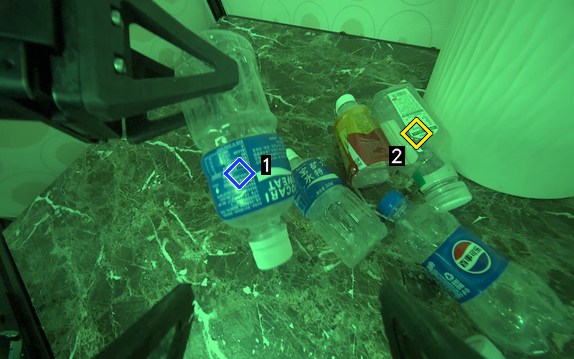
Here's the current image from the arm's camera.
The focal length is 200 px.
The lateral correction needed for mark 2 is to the right.
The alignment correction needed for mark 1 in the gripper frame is 28 mm to the left and 32 mm up.
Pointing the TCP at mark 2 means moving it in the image up.
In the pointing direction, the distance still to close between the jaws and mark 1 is 54 mm.
